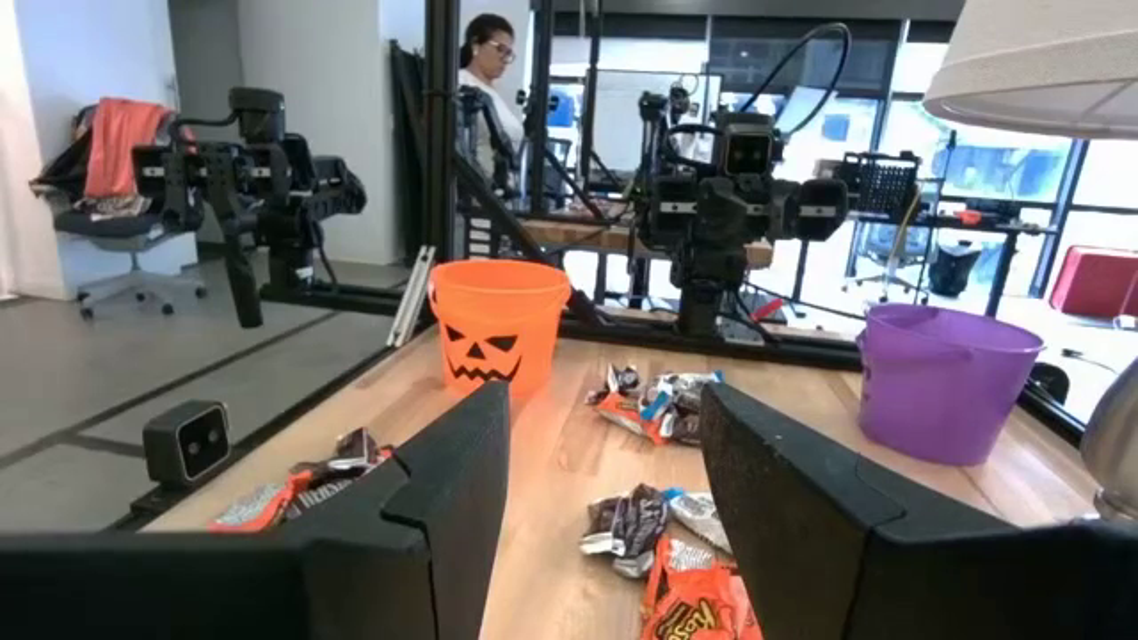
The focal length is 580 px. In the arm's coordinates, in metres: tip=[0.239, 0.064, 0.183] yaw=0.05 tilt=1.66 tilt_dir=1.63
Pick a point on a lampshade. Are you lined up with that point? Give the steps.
Lampshade: pixel (1037, 77)
Spot straight below the gripper: below the picture
Gap right in the picture ≈ 0.153 m
Gap up in the picture ≈ 0.123 m
Picture right, in the arm's axes = (cos(yaw), sin(yaw)) = (cos(0.05), sin(0.05)) = (0.999, 0.050)
Picture up, in the arm's axes = (-sin(yaw), cos(yaw)) = (-0.050, 0.999)
Move = gap right × picture right + gap up × picture up = 0.153 × (0.999, 0.050) + 0.123 × (-0.050, 0.999) = (0.147, 0.131) m
New position = tip + move = (0.239, 0.064) + (0.147, 0.131) = (0.386, 0.195) m
Distance to move = √(0.147² + 0.131²) = 0.197 m
Lined up (within 0.02 m)? 0.197 ≥ 0.02, so no
